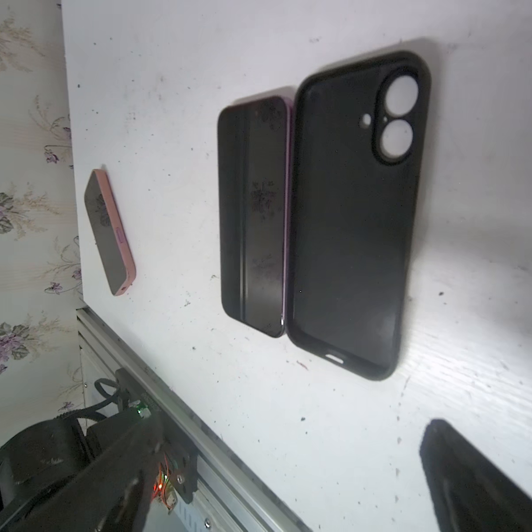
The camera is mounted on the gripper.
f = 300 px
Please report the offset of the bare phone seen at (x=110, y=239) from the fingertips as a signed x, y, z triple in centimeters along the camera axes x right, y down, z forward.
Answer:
(-22.9, -7.9, 28.9)
